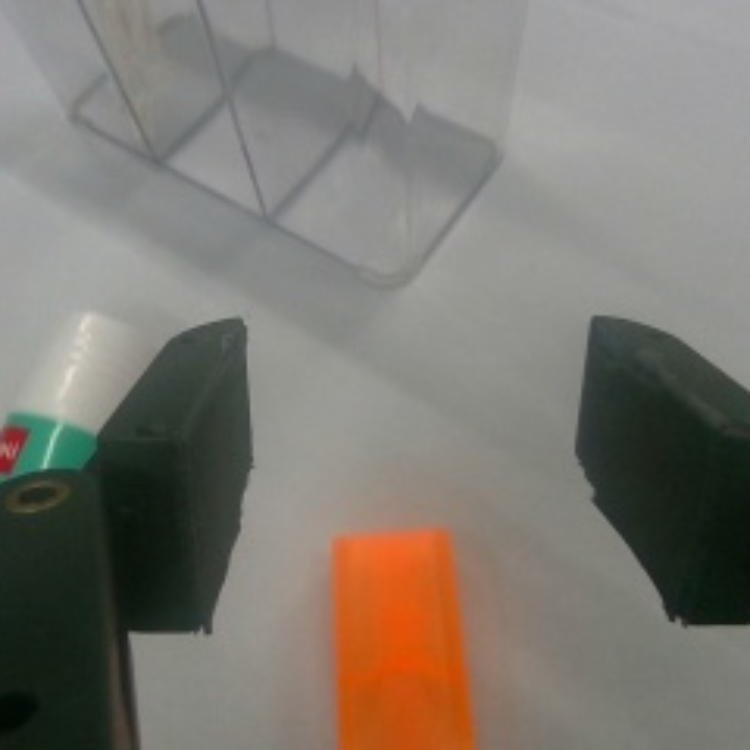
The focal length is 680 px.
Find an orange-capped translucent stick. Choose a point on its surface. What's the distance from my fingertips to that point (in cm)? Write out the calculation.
Where the fingertips would meet: at (421, 414), depth ≈ 11.2 cm
Orange-capped translucent stick: at (404, 689), depth ≈ 12.3 cm
Forward = object depth − fingertip depth = 12.3 − 11.2 = 1.1 cm
Right of the fingertips ≈ -0.2 cm
Down from the fingertips ≈ 5.0 cm
Distance = √(forward² + right² + down²) = √(1.1² + (-0.2)² + 5.0²) = 5.1 cm
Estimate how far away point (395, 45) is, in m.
0.112
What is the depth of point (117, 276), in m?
0.185
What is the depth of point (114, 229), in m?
0.191
